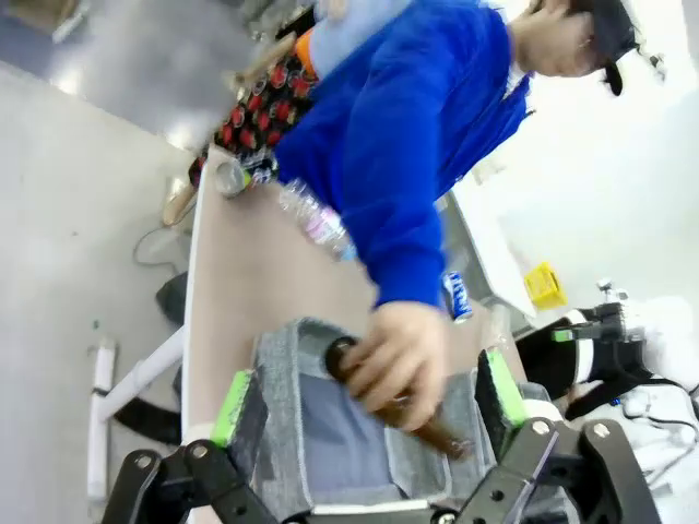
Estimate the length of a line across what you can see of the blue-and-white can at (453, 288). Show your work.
Real size ~ 14.1 cm
Opposite edges: (449, 271), (463, 321)
Size in the image = sqrt((463 - 449)**2 + (321 - 271)**2) = 52 px
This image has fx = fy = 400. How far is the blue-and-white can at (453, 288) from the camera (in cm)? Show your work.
Depth = focal length * real size / size in the image = 400 * 14.1 / 52 = 108.5 cm
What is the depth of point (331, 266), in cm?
68.9
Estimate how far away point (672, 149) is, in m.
1.986
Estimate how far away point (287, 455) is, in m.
0.354
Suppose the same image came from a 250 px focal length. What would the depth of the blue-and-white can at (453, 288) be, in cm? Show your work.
Depth = focal length * real size / size in the image = 250 * 14.1 / 52 = 67.8 cm
